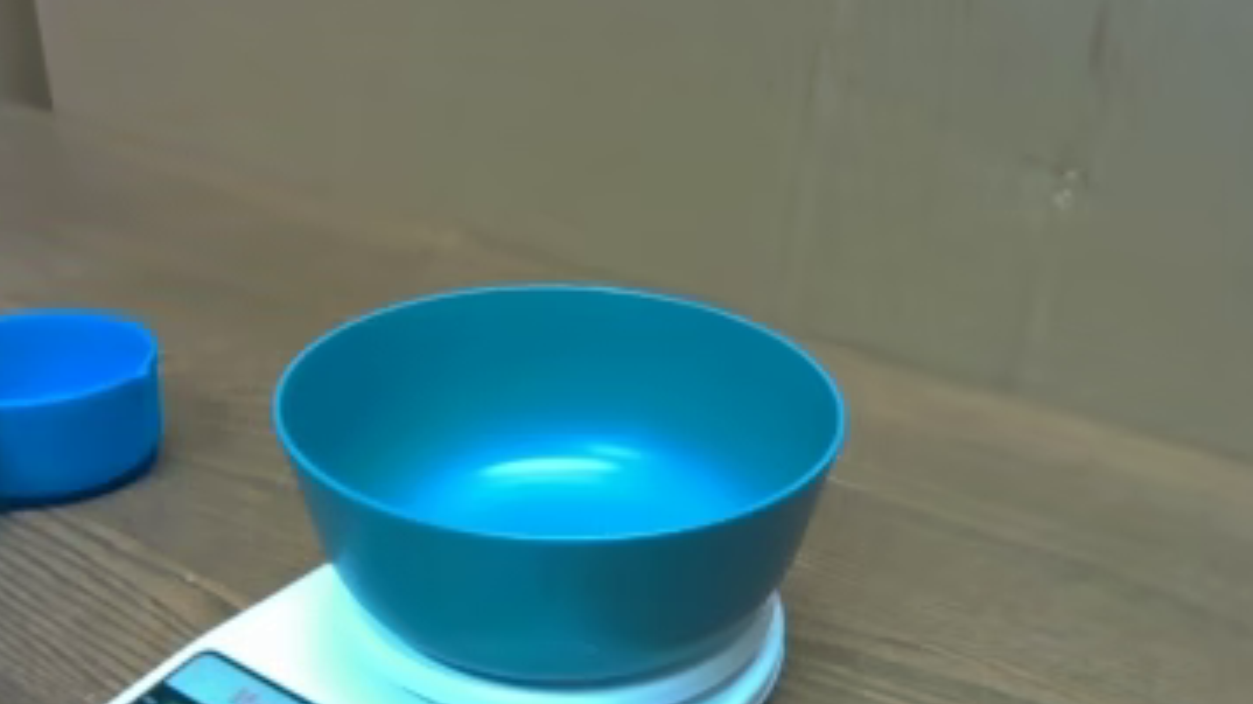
The width across the blue bowl @ 561,439 works out to 13.4 centimetres.
